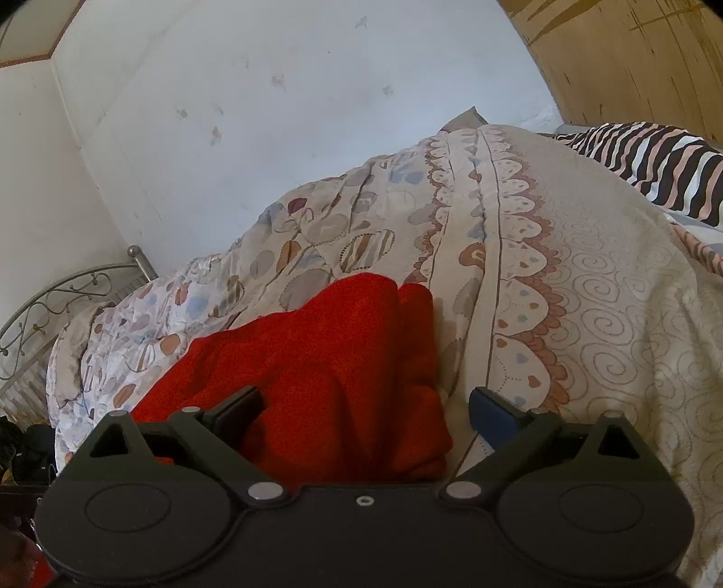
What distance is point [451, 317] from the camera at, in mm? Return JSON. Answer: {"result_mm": 204}
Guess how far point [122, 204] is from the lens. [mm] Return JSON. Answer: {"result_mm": 1628}
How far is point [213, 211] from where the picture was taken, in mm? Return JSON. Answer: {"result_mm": 1569}
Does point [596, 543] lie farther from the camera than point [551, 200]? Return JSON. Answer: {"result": false}
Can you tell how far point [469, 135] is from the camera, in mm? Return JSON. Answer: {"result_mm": 519}
